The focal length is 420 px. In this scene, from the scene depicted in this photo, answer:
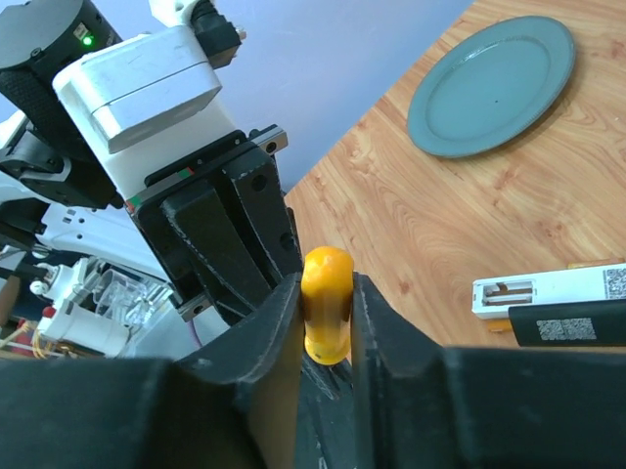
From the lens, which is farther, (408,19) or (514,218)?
(408,19)

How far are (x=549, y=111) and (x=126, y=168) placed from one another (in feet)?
1.542

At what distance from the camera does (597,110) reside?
428mm

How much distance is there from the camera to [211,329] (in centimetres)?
70.9

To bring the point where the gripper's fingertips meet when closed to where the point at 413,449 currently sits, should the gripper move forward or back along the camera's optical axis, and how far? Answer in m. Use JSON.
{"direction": "back", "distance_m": 0.110}

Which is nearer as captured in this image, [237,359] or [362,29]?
[237,359]

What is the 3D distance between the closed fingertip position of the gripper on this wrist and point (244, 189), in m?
0.055

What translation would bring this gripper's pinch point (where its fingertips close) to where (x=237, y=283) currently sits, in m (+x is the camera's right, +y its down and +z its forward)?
(-0.033, 0.005, 0.041)

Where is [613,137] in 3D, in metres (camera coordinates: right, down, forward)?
(0.297, -0.096, 0.402)

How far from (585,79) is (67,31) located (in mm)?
499

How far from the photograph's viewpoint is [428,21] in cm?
70.4

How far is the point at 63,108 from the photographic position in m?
0.205

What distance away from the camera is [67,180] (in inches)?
10.17

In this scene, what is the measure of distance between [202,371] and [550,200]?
0.441m

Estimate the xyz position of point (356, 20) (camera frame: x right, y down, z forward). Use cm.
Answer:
(7.2, -35.2, 68.1)

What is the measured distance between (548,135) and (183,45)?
0.444 metres

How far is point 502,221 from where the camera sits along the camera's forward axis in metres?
0.447

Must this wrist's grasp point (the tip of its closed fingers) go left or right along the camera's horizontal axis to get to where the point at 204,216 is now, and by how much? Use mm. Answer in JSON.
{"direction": "left", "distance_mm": 43}

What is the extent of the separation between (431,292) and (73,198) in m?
0.358

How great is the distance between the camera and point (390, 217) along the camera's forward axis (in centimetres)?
56.8

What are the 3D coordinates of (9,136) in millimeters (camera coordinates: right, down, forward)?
(-214, -69, 300)

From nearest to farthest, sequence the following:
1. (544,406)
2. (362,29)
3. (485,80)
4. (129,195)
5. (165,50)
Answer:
(544,406), (165,50), (129,195), (485,80), (362,29)

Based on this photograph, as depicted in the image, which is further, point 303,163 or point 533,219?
point 303,163

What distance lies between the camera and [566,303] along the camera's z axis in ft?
1.101

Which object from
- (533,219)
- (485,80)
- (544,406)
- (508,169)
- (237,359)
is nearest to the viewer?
(544,406)

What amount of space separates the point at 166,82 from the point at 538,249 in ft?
1.270

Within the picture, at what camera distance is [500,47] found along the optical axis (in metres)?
0.554
